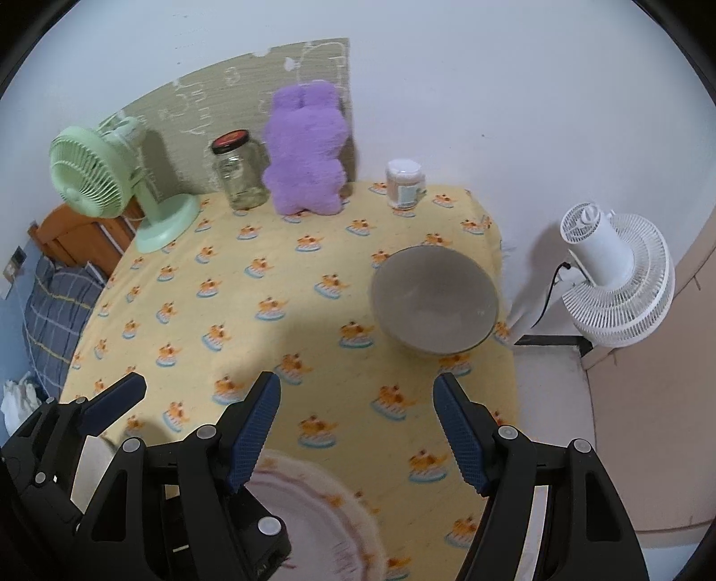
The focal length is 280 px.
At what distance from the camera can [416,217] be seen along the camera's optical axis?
0.410 metres

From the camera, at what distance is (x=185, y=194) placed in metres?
0.486

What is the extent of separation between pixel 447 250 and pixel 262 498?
30.2 cm

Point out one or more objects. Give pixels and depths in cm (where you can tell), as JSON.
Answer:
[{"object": "white fan", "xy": [613, 277]}, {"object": "grey bowl", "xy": [436, 304], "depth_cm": 27.1}]

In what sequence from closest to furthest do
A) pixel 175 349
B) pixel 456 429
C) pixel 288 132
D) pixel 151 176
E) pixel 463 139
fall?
1. pixel 456 429
2. pixel 175 349
3. pixel 288 132
4. pixel 463 139
5. pixel 151 176

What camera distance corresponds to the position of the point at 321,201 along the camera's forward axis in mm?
397

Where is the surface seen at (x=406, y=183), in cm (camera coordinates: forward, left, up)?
(37.9, -7.5, 18.5)

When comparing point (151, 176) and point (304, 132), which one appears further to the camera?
point (151, 176)

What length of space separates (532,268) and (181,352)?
77.6 cm

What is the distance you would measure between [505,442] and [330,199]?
398 millimetres

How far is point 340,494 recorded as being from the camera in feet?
0.604

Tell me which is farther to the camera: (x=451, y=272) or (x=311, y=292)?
(x=311, y=292)

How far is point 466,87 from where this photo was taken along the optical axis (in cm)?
30.4

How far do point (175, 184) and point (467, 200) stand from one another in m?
0.623

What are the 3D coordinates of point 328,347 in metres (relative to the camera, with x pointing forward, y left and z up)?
(0.301, 0.031, -0.046)

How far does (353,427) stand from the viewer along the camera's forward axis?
25.2 centimetres

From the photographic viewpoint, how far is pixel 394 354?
0.961ft

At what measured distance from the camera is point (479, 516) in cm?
18.9
